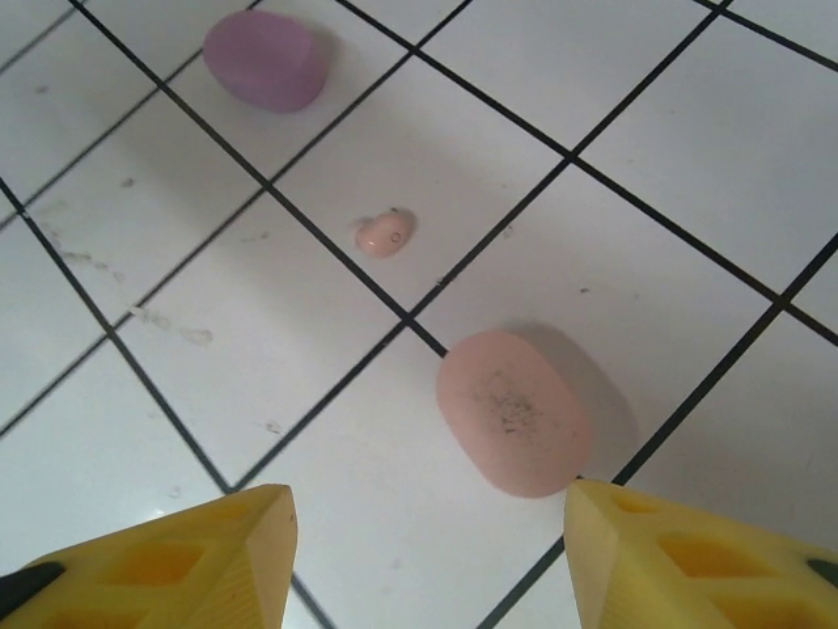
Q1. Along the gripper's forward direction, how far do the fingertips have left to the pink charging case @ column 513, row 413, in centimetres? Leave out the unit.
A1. 7.0

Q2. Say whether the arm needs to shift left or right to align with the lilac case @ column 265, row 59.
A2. left

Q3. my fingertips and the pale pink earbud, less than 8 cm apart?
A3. Nope.

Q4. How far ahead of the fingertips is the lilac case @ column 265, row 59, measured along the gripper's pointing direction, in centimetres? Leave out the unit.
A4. 20.2

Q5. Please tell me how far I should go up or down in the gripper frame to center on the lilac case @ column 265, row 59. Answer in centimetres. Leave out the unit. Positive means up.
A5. 7.4

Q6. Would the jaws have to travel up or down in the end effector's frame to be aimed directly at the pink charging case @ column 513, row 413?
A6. down

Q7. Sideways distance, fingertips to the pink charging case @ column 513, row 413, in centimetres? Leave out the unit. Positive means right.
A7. 2.9

